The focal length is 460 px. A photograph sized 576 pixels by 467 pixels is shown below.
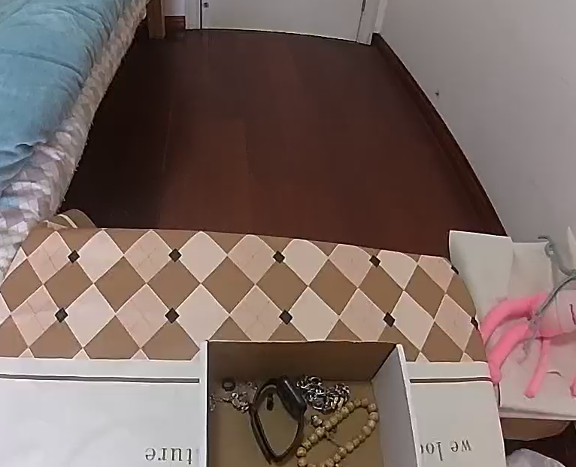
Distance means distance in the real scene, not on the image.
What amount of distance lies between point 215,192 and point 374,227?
458 mm

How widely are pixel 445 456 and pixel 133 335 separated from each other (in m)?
0.346

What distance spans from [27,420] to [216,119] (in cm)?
134.0

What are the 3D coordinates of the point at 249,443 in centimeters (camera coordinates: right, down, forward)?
(-3.1, 18.8, 38.3)

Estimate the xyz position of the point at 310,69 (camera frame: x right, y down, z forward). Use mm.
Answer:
(127, -736, 1976)

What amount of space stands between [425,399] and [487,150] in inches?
45.01

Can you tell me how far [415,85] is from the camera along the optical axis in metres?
1.893

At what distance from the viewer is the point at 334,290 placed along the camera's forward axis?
0.527 m

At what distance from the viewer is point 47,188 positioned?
1.983 ft

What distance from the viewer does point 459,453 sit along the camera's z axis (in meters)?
0.414

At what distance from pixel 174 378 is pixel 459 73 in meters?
1.524

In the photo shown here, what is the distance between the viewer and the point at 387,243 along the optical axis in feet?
4.173

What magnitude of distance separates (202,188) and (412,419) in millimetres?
1044

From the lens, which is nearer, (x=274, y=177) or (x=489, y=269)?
(x=489, y=269)

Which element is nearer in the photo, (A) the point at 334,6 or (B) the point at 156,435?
(B) the point at 156,435

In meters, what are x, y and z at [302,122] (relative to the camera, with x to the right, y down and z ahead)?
(0.063, -0.399, 1.629)

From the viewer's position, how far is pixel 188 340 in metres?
0.449

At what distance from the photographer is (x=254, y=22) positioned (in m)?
2.197

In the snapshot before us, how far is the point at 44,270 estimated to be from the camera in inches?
18.96

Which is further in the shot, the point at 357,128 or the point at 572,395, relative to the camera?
the point at 357,128

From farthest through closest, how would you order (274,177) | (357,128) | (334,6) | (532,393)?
(334,6) → (357,128) → (274,177) → (532,393)

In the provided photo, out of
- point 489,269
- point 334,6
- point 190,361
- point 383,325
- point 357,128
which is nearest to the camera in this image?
point 190,361

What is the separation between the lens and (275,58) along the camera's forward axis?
2017mm
